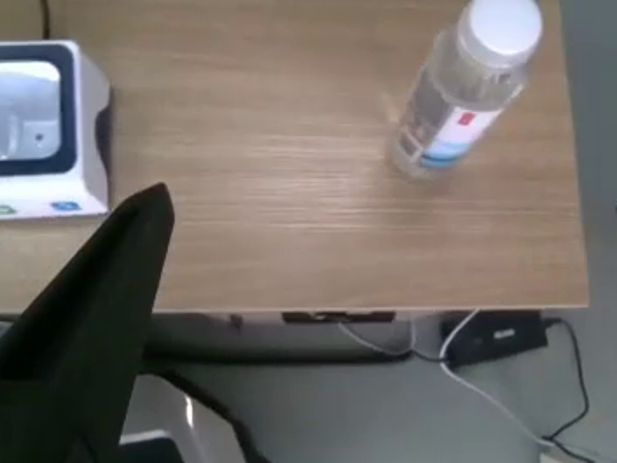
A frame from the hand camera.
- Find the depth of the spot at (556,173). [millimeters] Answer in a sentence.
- The distance between the lens and the spot at (556,173) is 477 mm.
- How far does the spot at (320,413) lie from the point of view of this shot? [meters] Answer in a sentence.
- In this image, the depth of the spot at (320,413) is roughly 1.072 m.
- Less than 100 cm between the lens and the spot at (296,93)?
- Yes.
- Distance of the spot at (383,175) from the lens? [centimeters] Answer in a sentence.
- The distance from the camera to the spot at (383,175) is 47.3 cm.
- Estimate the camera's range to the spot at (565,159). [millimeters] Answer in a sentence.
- The spot at (565,159) sits 479 mm from the camera.
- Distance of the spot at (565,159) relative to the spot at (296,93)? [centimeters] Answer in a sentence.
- A straight line from the spot at (296,93) to the spot at (565,159) would be 23.7 cm long.
